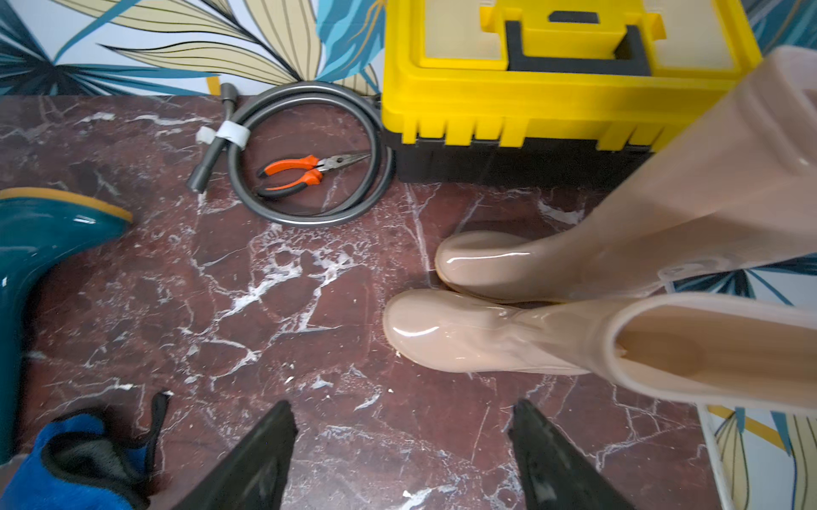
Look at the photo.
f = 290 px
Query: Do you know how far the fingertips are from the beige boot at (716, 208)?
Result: 0.219 meters
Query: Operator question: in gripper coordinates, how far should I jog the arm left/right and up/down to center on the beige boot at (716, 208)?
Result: 0.189 meters to the right, then 0.032 meters up
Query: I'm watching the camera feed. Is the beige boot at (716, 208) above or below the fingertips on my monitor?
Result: above
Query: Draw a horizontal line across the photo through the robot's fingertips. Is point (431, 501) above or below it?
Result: below
